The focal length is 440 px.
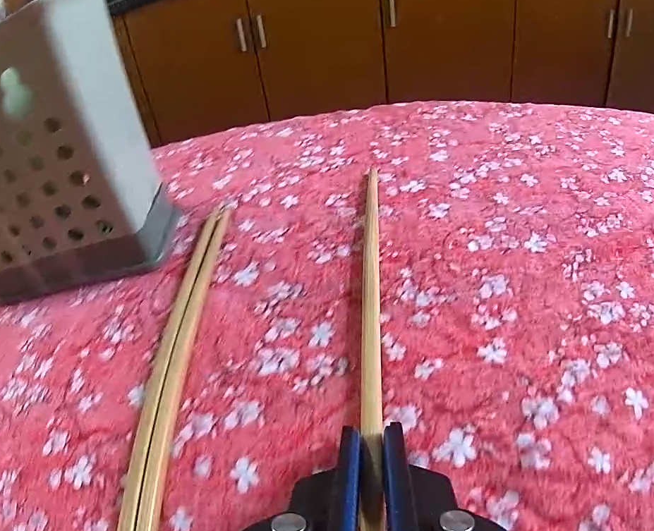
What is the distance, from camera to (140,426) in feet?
0.443

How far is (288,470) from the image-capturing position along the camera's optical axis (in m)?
0.121

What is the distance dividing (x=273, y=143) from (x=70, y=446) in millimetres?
221

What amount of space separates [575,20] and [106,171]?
1.485 m

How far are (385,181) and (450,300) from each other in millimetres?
94

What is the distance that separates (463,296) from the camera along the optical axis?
163 millimetres

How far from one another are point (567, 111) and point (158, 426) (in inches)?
13.79

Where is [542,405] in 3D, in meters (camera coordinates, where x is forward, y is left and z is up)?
(0.121, -0.069, -0.043)

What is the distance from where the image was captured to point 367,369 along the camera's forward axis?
14.0 centimetres

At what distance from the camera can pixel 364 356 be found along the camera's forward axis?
14.5 centimetres

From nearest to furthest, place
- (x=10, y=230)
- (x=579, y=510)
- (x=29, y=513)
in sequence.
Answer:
(x=579, y=510)
(x=29, y=513)
(x=10, y=230)

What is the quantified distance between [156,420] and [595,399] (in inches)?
5.90

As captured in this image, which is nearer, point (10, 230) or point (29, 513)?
point (29, 513)

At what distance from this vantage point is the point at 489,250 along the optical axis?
7.13 inches

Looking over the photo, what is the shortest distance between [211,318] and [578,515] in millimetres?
151

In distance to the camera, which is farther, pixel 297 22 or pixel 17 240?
pixel 297 22

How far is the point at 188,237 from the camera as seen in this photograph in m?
0.223

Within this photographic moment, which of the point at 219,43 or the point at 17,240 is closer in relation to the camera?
the point at 17,240

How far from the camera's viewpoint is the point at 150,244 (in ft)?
0.673

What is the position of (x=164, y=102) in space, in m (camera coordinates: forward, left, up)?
(1.281, 0.530, 0.540)

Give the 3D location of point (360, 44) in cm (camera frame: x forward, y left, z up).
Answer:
(119.6, -8.5, 67.5)

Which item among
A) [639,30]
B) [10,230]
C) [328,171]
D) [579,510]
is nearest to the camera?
[579,510]

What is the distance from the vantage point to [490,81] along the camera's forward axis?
1.269m
